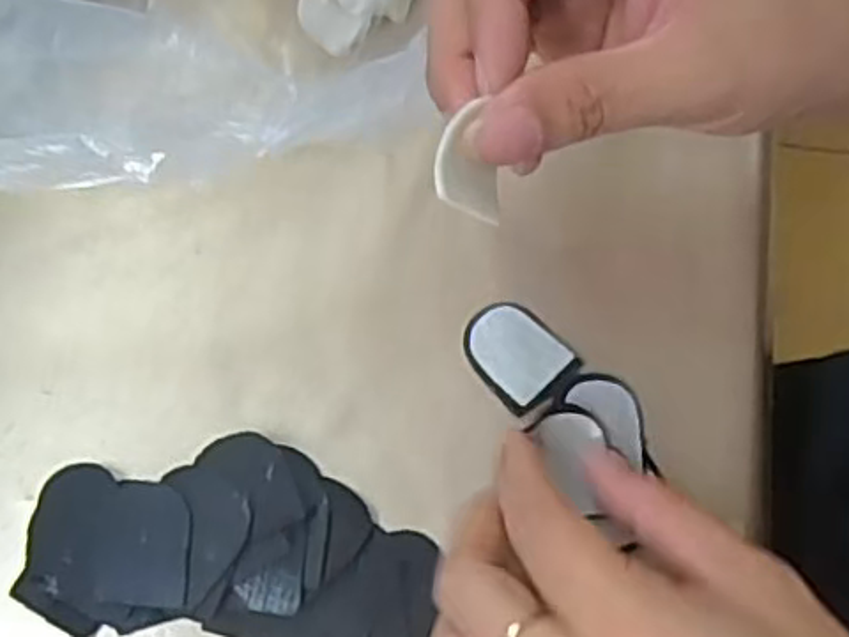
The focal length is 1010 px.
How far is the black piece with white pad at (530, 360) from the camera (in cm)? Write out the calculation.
Endpoints: (479, 310), (554, 395)
Physical size ~ 3.6 cm
Size in the image = sqrt((554 - 479)**2 + (395 - 310)**2) = 113 px
Depth = focal length * physical size / size in the image = 1010 * 3.6 / 113 = 32.2 cm
